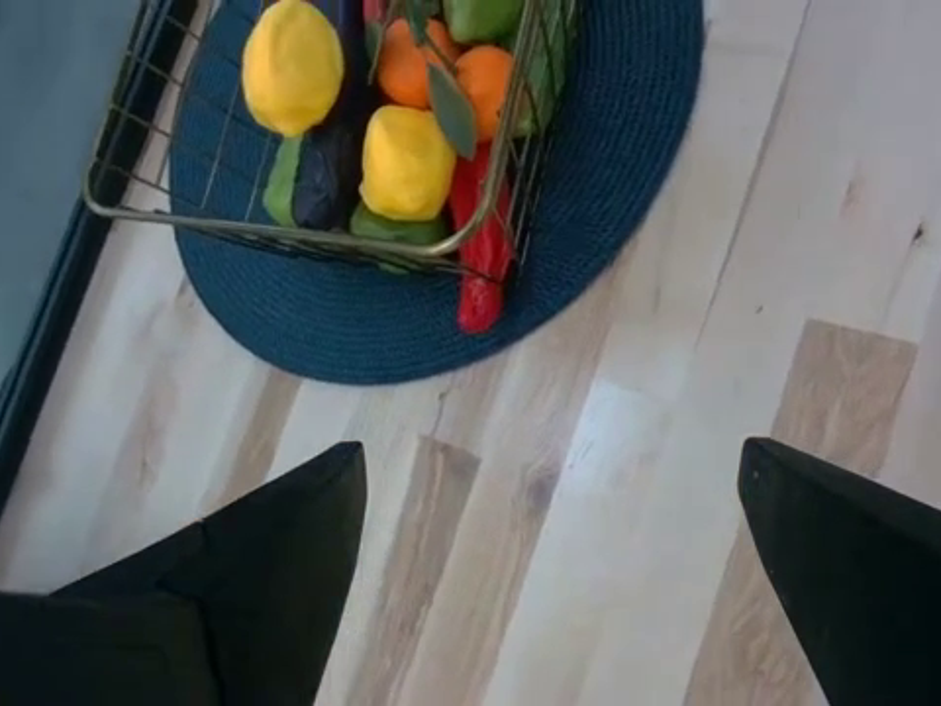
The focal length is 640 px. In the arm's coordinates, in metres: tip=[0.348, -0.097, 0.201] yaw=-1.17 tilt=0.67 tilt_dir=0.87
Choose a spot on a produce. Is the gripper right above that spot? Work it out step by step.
Produce: at (485, 61)
Going straight down, the gripper lands at: (670, 498)
Offset right in the image ≈ -0.065 m
Offset up in the image ≈ 0.205 m
Image right, in the arm's axes = (cos(yaw), sin(yaw)) = (cos(-1.17), sin(-1.17)) = (0.390, -0.921)
Image up, in the arm's axes = (-sin(yaw), cos(yaw)) = (0.921, 0.390)
Move = offset right × image right + offset up × image up = -0.065 × (0.390, -0.921) + 0.205 × (0.921, 0.390) = (0.163, 0.140) m
New position = tip + move = (0.348, -0.097) + (0.163, 0.140) = (0.511, 0.043) m
Length of the move = √(0.163² + 0.140²) = 0.215 m
Lined up (within 0.02 m)? 0.215 ≥ 0.02, so no
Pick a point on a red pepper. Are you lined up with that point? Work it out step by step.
Red pepper: at (485, 252)
Going straight down, the gripper lands at: (670, 498)
Offset right in the image ≈ -0.079 m
Offset up in the image ≈ 0.123 m
Image right, in the arm's axes = (cos(yaw), sin(yaw)) = (cos(-1.17), sin(-1.17)) = (0.390, -0.921)
Image up, in the arm's axes = (-sin(yaw), cos(yaw)) = (0.921, 0.390)
Move = offset right × image right + offset up × image up = -0.079 × (0.390, -0.921) + 0.123 × (0.921, 0.390) = (0.082, 0.121) m
New position = tip + move = (0.348, -0.097) + (0.082, 0.121) = (0.430, 0.024) m
Length of the move = √(0.082² + 0.121²) = 0.146 m
Lined up (within 0.02 m)? 0.146 ≥ 0.02, so no
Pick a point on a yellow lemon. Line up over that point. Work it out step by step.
Yellow lemon: at (295, 55)
Going straight down, the gripper lands at: (670, 498)
Offset right in the image ≈ -0.157 m
Offset up in the image ≈ 0.216 m
Image right, in the arm's axes = (cos(yaw), sin(yaw)) = (cos(-1.17), sin(-1.17)) = (0.390, -0.921)
Image up, in the arm's axes = (-sin(yaw), cos(yaw)) = (0.921, 0.390)
Move = offset right × image right + offset up × image up = -0.157 × (0.390, -0.921) + 0.216 × (0.921, 0.390) = (0.138, 0.229) m
New position = tip + move = (0.348, -0.097) + (0.138, 0.229) = (0.486, 0.132) m
Length of the move = √(0.138² + 0.229²) = 0.267 m
Lined up already (within 0.02 m)? 0.267 ≥ 0.02, so no
